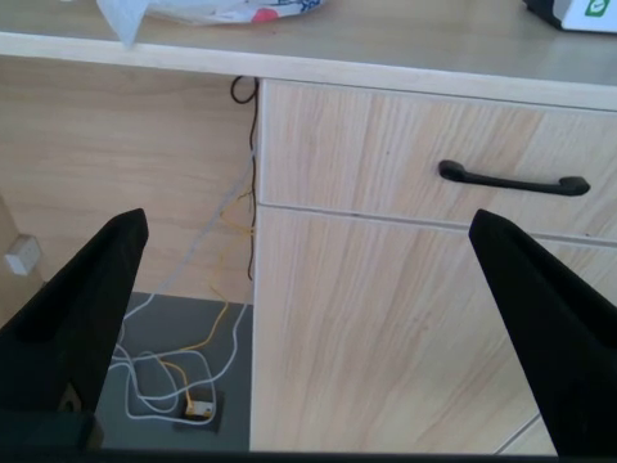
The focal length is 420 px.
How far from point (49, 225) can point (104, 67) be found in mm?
530

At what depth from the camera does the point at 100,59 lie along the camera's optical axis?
0.340m

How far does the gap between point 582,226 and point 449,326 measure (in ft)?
0.637

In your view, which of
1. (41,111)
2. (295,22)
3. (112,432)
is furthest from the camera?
(112,432)

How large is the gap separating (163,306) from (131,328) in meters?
0.110

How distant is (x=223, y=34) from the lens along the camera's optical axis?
0.356 metres

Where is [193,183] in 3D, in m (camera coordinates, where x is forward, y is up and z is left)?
(1.037, 0.117, 0.279)

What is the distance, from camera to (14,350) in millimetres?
75

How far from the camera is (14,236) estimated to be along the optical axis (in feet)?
3.800

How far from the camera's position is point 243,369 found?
1.165m

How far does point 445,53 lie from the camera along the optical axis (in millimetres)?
372

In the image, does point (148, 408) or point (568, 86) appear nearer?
point (568, 86)

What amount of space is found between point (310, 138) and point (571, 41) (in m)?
0.266

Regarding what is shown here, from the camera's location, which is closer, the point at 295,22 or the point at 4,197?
the point at 295,22

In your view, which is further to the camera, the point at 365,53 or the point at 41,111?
the point at 41,111

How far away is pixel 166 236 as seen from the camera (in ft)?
3.801

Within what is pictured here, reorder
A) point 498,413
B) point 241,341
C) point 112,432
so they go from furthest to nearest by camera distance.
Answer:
point 241,341 → point 112,432 → point 498,413

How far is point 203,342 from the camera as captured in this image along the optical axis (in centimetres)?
120.9

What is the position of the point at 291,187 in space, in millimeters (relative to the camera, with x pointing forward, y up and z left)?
(425, 43, 17)

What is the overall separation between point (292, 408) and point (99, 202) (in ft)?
2.413

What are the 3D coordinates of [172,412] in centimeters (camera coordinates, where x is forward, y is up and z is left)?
(108.3, -46.6, 34.8)

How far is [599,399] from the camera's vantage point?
8.4 centimetres

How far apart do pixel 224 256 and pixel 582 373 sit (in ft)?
3.737
